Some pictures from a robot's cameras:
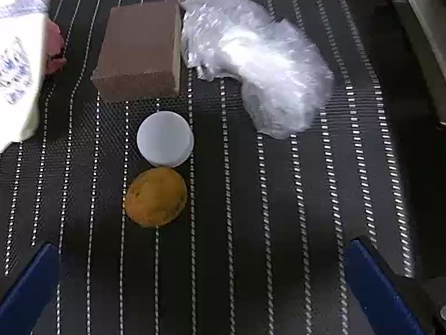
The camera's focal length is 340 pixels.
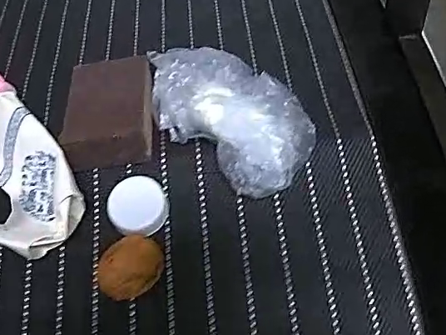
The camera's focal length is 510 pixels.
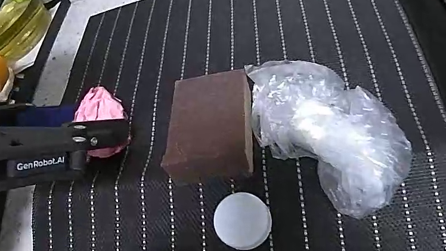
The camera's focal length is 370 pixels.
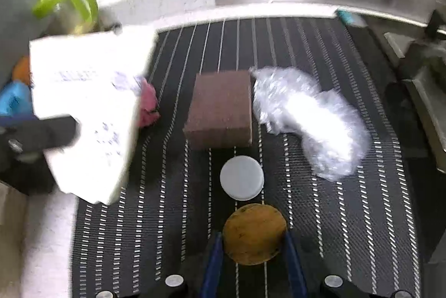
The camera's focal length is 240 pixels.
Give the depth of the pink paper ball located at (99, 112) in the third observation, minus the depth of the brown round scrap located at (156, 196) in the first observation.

48 mm

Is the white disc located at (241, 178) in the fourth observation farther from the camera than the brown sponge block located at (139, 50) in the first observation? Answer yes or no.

No

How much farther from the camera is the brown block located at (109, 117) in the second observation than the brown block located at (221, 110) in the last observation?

104 mm

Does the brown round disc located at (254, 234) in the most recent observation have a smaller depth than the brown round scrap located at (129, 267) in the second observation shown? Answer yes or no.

Yes

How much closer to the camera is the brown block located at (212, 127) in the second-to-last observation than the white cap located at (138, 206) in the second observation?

58 mm

